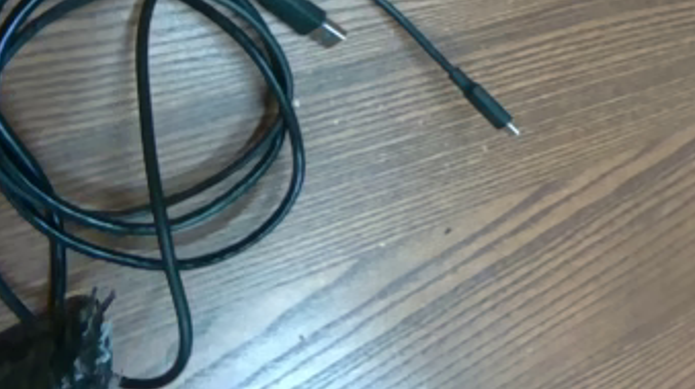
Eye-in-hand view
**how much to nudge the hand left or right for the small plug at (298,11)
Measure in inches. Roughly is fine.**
left: 2 in

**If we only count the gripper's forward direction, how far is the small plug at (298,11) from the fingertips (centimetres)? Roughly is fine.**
19 cm

